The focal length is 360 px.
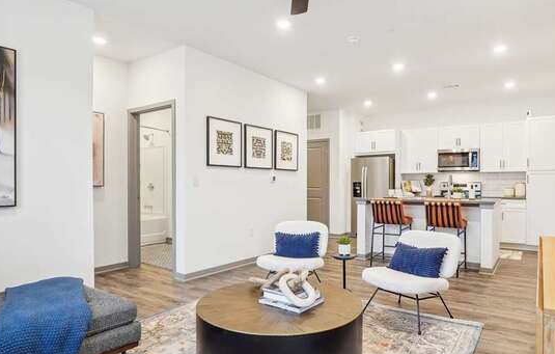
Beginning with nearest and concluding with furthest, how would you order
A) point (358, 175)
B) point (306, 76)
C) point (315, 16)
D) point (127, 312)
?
point (127, 312) < point (315, 16) < point (306, 76) < point (358, 175)

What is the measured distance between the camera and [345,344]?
6.45 feet

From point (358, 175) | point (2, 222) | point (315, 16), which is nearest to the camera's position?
point (2, 222)

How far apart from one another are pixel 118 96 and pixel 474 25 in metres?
4.36

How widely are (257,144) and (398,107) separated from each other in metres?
3.86

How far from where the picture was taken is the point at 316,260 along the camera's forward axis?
3.72m

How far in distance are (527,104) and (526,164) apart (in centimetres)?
131

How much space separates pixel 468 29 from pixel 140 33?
11.6 ft

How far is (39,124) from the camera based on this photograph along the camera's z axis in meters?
3.18

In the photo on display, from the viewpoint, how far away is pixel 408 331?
2776 mm

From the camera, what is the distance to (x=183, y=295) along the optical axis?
12.4 feet

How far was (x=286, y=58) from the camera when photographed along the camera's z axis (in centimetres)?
482

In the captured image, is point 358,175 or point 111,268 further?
point 358,175

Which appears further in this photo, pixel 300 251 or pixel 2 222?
pixel 300 251

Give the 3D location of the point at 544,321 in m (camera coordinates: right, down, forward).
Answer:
(0.81, 0.44, 1.06)

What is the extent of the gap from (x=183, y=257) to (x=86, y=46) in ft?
7.96

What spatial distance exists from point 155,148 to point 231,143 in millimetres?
3225

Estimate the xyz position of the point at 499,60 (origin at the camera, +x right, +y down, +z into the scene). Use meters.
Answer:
(2.94, -1.54, 4.72)

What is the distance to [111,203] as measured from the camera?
15.8ft

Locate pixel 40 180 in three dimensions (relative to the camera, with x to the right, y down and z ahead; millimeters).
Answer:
(-2002, 28, 3181)

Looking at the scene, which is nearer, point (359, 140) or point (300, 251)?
point (300, 251)

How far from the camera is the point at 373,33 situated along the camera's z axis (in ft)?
13.0

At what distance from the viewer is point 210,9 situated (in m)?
3.52
